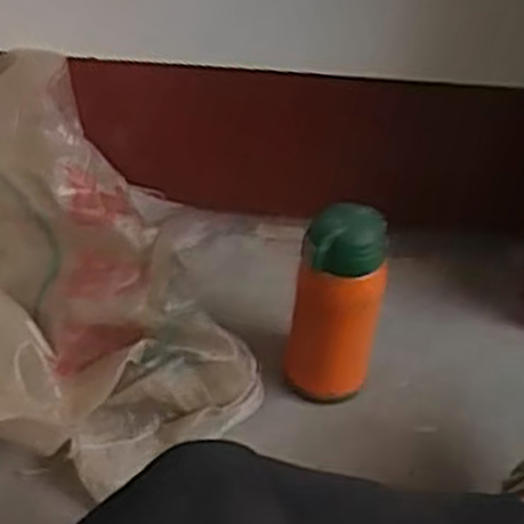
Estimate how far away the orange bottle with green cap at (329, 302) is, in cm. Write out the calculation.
Endpoints: (354, 203), (322, 402)
True span ~ 19.1 cm
Apparent span = sqrt((354 - 322)**2 + (402 - 203)**2) = 202 px
Focal length ~ 910 px
Distance from the camera = focal length * true span / apparent span = 910 * 19.1 / 202 = 86.0 cm
